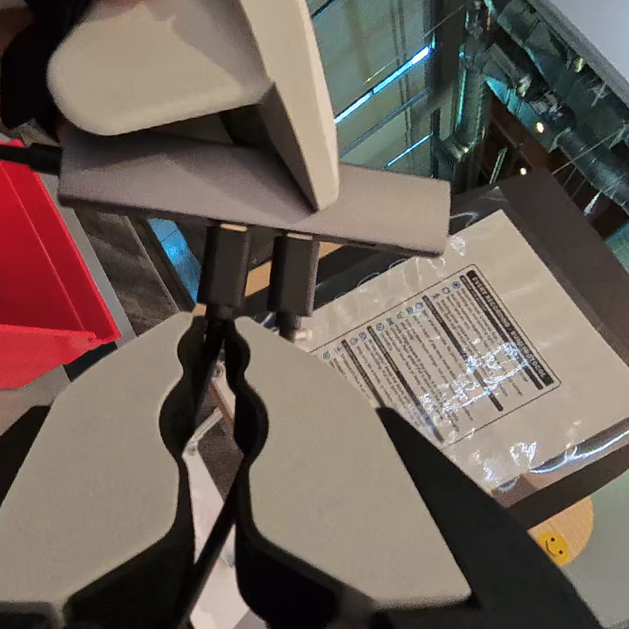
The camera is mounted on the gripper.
How far away from the viewer does pixel x=600, y=205 sit (inches)? Tell me briefly.

From the lens, pixel x=600, y=205 is about 190.7in away.

From where the camera sits, does pixel x=222, y=600 lie nearer than pixel x=232, y=267? (Y/N)

N

Please determine how far apart pixel x=232, y=267 and pixel x=469, y=22 are. In inches, please. Tell me briefly.

The Euclidean distance from pixel x=232, y=267 to pixel x=469, y=22 measures 192.0in.

How far off is pixel x=469, y=22 from whoever took this picture (inches)? Tell me briefly.

From the lens, pixel x=469, y=22 is about 171.9in away.

Work out which of pixel x=379, y=267 and pixel x=360, y=614 is closer to the camera. Tell me briefly.

Of pixel x=379, y=267 and pixel x=360, y=614, the lower depth value goes to pixel x=360, y=614.

Estimate, in the real 3D scene, the distance from pixel x=218, y=168 to pixel x=379, y=267. In inches, please. Tell me briefly.

As the crow flies, pixel x=218, y=168 to pixel x=379, y=267 is 14.9in.

What is the distance between pixel x=600, y=205 and pixel x=360, y=614, measured point to point (inches)? Tell me briefly.

The real-world distance between pixel x=600, y=205 and pixel x=360, y=614 is approximately 210.7in.

Pixel x=218, y=168 is how far from the camera (inches)? Tell me briefly.

The distance between the lens and pixel x=218, y=168 is 5.3in.

